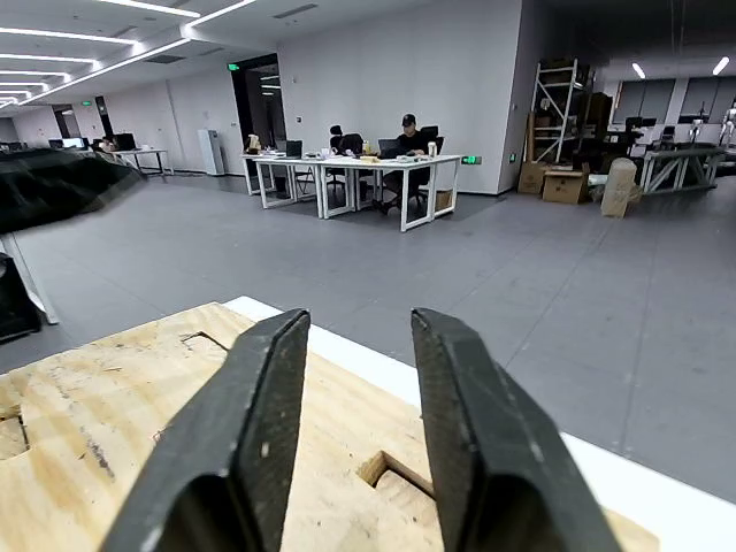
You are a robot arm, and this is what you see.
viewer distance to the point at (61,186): 182 millimeters
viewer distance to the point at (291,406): 79 millimeters
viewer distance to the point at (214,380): 65 millimeters
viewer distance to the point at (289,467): 76 millimeters
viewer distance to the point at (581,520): 46 millimeters
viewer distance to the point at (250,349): 71 millimeters
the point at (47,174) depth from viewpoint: 181 millimeters
